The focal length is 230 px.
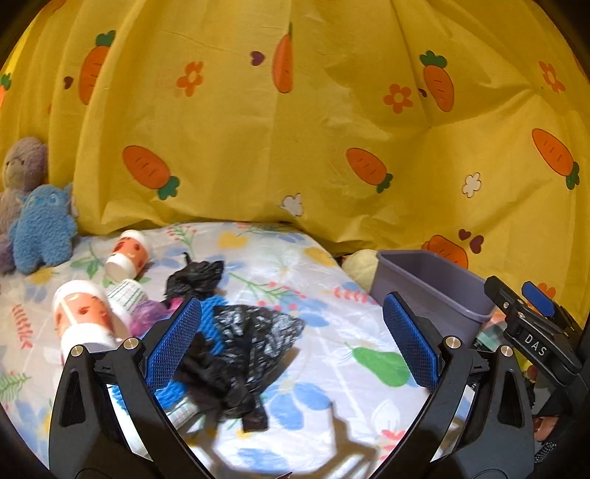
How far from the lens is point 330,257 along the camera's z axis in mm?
480

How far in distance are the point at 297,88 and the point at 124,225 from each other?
0.491 metres

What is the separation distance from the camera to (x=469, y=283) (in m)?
0.371

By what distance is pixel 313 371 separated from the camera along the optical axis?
0.224 m

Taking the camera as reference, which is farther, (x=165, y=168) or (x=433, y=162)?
(x=433, y=162)

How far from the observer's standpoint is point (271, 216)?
0.523m

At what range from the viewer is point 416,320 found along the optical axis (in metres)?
0.081

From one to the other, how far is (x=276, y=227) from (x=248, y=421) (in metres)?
0.437

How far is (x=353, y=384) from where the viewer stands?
208 mm

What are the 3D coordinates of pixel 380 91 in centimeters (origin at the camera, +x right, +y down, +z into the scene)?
(22.8, -37.1, 46.1)

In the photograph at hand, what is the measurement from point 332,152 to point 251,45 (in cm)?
33.4

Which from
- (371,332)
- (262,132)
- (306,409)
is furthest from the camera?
(262,132)

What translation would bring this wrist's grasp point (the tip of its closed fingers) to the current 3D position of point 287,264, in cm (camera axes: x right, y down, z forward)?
(-0.8, 2.1, 28.6)

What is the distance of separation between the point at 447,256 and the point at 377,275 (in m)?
0.326

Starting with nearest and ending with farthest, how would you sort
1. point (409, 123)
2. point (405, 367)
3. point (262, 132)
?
point (405, 367) < point (262, 132) < point (409, 123)

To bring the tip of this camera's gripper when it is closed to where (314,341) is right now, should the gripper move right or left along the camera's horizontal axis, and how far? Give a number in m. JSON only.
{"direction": "right", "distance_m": 0.030}

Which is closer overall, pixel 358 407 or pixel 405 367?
pixel 358 407

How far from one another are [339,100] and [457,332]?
1.835 feet

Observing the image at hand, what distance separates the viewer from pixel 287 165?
443mm

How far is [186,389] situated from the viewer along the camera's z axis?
133 millimetres

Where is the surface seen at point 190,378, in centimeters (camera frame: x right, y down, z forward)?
(-7.9, 11.3, 13.6)

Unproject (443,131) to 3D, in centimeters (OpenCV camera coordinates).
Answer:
(43.9, -29.9, 49.0)

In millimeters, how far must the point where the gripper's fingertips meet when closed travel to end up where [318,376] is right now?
156

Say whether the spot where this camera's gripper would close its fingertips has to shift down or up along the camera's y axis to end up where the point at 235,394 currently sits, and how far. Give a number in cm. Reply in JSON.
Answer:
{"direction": "down", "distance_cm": 9.7}

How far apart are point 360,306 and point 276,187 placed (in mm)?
283

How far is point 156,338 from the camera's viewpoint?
0.069 m

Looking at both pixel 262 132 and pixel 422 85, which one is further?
pixel 422 85
